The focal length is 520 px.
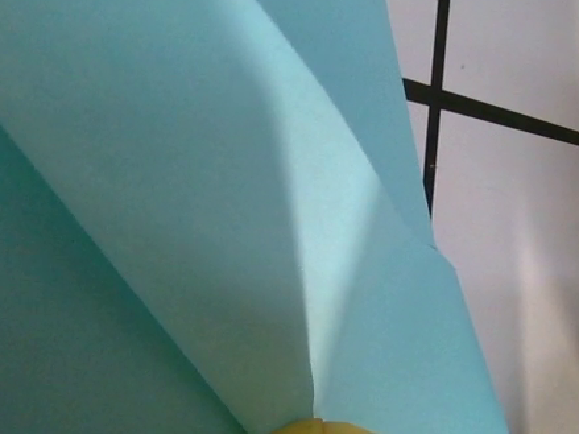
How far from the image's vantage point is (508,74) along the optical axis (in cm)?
12.2

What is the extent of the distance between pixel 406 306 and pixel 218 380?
0.04 meters

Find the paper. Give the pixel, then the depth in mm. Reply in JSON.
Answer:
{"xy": [91, 281], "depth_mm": 66}

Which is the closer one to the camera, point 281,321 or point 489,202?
point 281,321

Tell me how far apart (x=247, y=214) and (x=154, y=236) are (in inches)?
0.54

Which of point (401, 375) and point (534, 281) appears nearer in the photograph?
point (401, 375)

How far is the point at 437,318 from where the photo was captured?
10.9cm

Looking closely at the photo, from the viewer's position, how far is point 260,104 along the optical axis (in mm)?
76

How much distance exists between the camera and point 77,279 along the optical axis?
65mm

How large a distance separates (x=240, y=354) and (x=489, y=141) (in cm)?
7.7

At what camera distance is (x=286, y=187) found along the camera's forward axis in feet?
0.26

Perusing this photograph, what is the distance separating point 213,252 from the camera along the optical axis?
7.4cm

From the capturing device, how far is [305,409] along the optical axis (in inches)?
3.43

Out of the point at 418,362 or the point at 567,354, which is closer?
the point at 418,362

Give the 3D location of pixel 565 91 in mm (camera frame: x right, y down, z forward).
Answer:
(74, -34, 140)

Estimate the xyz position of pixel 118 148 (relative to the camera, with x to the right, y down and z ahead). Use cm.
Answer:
(-2.1, -0.8, 6.5)

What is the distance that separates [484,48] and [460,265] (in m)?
0.05

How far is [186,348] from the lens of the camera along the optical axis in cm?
7.4
